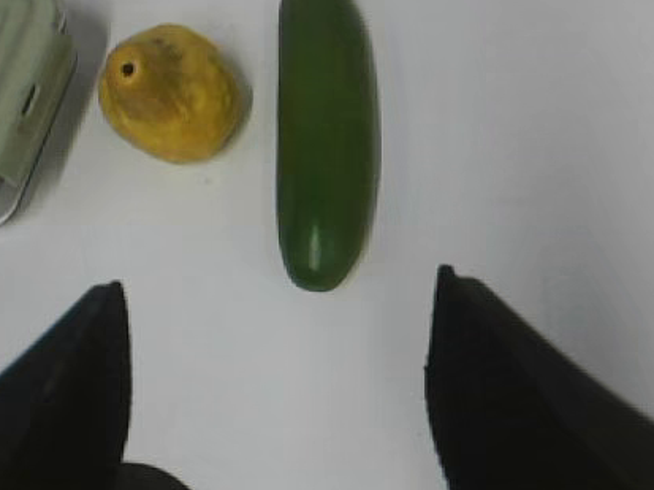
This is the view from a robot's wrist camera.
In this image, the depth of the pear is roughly 37 cm.
